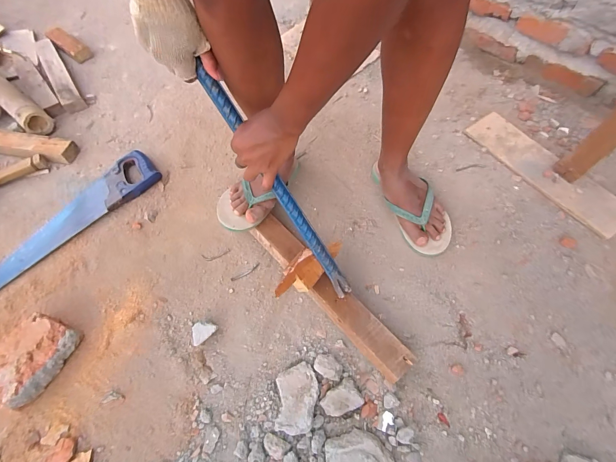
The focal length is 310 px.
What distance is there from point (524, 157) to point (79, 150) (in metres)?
1.204

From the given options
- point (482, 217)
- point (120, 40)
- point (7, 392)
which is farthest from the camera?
point (120, 40)

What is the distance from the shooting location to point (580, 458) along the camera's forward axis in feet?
1.542

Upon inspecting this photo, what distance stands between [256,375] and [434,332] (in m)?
0.345

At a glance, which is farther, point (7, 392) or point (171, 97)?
point (171, 97)

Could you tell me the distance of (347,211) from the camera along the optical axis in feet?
2.472

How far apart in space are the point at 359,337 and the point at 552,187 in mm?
600

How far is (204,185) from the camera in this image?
0.817 metres

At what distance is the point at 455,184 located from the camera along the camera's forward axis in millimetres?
770

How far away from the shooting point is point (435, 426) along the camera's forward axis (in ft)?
1.695

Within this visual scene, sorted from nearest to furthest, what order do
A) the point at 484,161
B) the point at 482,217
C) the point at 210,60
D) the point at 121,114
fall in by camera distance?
1. the point at 210,60
2. the point at 482,217
3. the point at 484,161
4. the point at 121,114

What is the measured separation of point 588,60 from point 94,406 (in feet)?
4.523

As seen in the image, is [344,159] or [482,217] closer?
[482,217]

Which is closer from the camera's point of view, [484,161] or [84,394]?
[84,394]

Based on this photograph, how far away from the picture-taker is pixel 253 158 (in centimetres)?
49.7

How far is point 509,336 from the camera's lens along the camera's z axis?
579 millimetres

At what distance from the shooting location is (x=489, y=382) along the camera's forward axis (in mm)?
545

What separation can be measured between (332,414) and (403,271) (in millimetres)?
310

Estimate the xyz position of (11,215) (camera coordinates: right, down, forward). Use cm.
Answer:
(-74.2, -3.9, 77.9)

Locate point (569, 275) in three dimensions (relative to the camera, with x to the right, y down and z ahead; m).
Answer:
(0.530, 0.090, 0.632)

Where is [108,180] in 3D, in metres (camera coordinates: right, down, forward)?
(-0.522, -0.133, 0.814)

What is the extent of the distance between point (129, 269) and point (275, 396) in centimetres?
43.6

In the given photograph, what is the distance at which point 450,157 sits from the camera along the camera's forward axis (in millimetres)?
813
